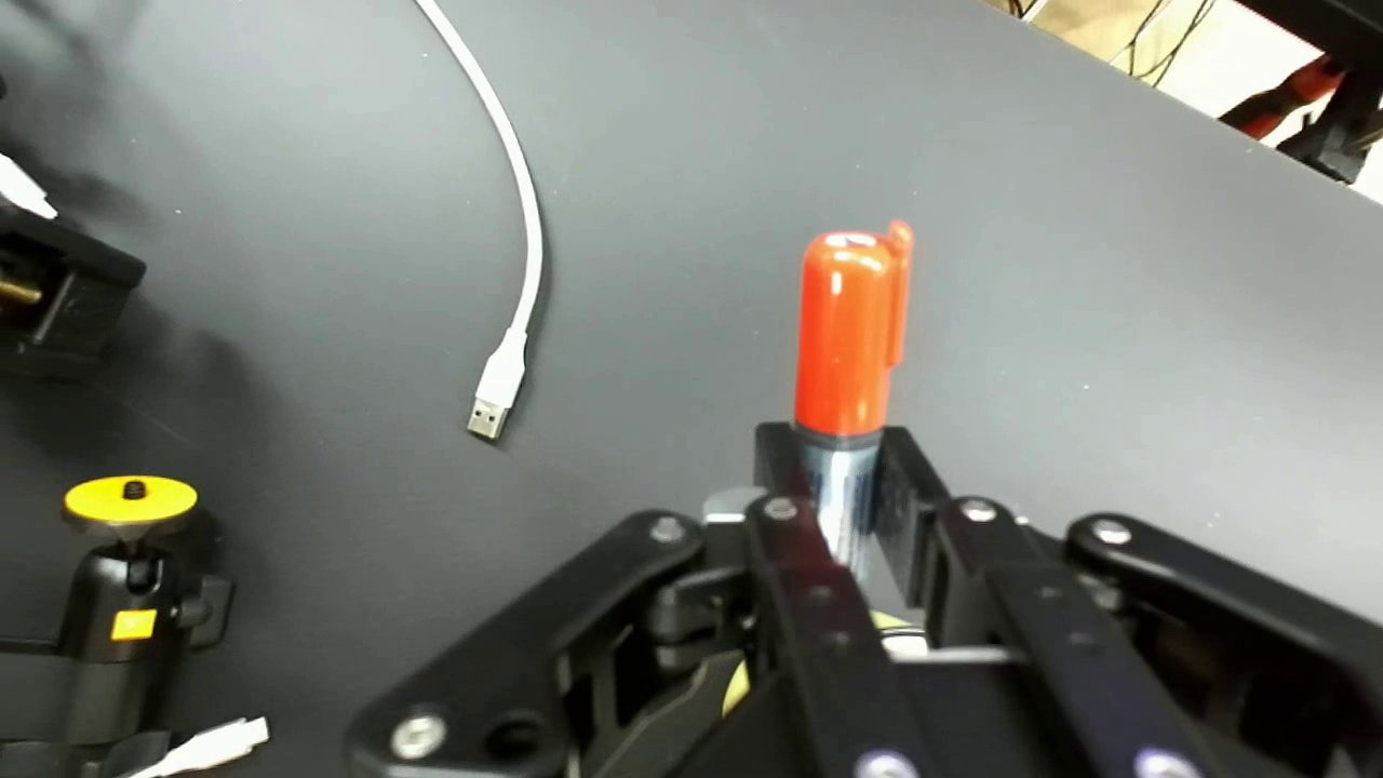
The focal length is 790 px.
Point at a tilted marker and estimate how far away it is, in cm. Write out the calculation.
Position in the image: (848, 335)
Opposite edges: (795, 388), (888, 396)
Span in the image = √((888 - 795)² + (396 - 388)²) = 93 px
Real span ≈ 1.8 cm
Distance from the camera = focal length · real span / span in the image = 790 · 1.8 / 93 = 15.3 cm
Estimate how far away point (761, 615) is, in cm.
10.6
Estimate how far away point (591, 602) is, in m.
0.103
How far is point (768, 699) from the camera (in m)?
0.089
